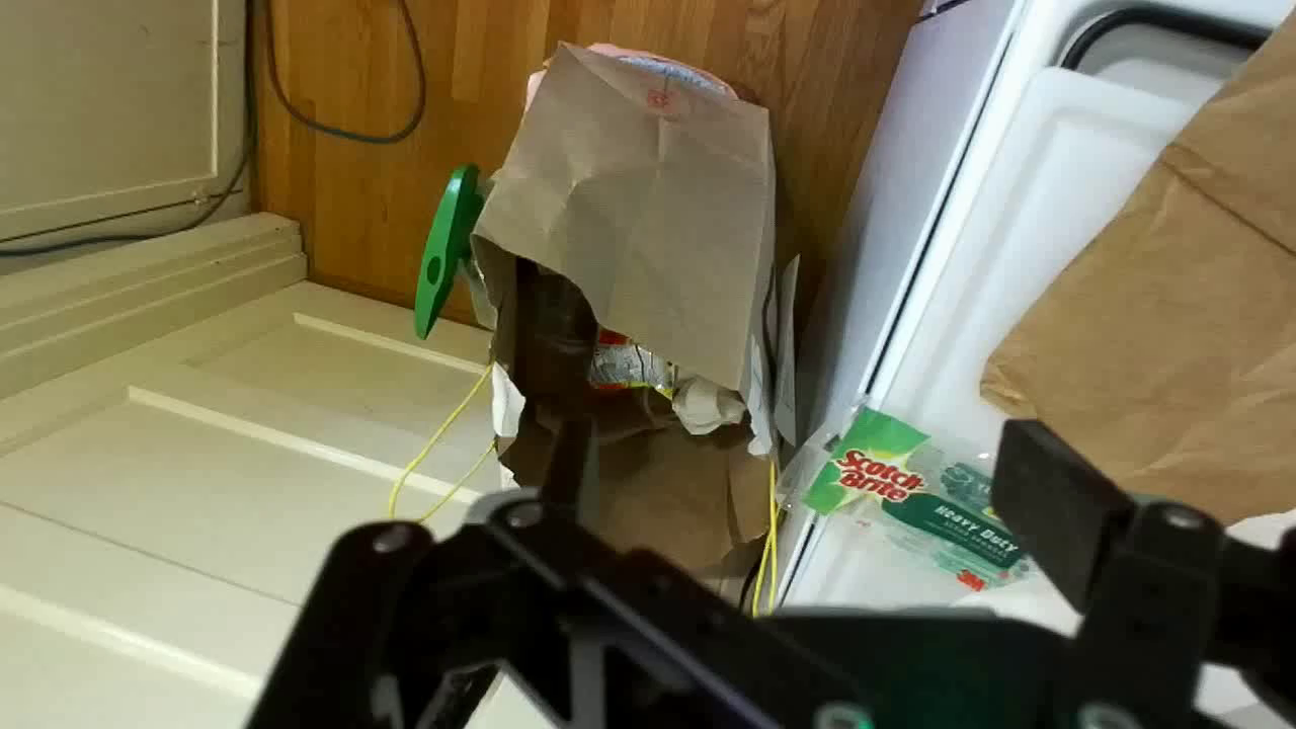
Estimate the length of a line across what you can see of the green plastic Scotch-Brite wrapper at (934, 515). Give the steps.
Actual size ~ 12.4 cm
Endpoints: (836, 446), (1020, 577)
Size in pixels = sqrt((1020 - 836)**2 + (577 - 446)**2) = 226 px
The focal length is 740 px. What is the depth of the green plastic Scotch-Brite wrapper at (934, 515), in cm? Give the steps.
Distance = focal length * actual size / size in pixels = 740 * 12.4 / 226 = 40.6 cm
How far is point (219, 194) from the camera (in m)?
1.484
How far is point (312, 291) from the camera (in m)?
1.563
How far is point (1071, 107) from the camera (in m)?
0.322
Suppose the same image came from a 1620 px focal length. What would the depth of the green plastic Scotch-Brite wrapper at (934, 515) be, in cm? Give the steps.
Distance = focal length * actual size / size in pixels = 1620 * 12.4 / 226 = 88.9 cm
